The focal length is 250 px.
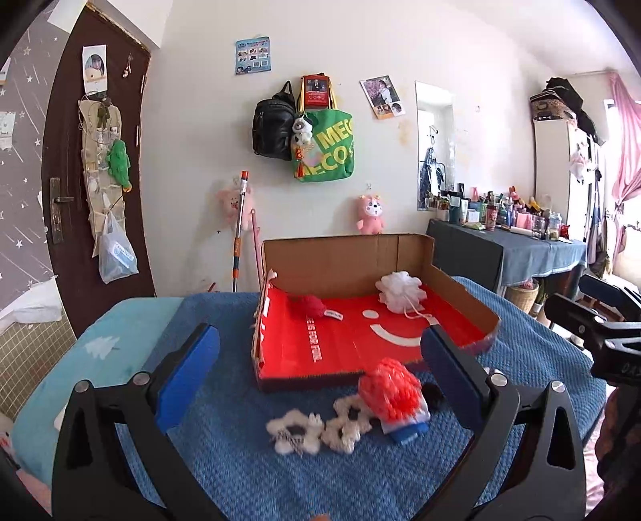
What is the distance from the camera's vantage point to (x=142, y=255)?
123.9 centimetres

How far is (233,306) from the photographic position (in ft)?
1.615

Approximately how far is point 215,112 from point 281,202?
670 millimetres

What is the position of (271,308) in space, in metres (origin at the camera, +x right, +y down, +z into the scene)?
(-0.082, 0.092, 0.425)

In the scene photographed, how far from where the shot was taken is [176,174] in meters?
1.211

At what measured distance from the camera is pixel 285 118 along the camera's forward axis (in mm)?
1019

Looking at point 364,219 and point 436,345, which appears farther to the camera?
point 364,219

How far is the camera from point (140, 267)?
4.005ft

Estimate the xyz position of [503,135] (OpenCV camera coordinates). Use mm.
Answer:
(1448, -942, 1360)

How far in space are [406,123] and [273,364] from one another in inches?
58.60

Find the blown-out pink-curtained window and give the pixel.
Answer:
(627, 225)

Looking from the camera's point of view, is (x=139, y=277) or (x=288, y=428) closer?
(x=288, y=428)

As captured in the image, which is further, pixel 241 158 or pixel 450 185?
pixel 450 185

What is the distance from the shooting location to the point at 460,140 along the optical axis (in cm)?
134.4

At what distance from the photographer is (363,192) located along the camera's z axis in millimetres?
1374

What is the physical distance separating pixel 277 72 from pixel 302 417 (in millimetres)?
1520

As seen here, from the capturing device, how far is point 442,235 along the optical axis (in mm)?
1316

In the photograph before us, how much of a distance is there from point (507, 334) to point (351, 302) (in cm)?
33.4
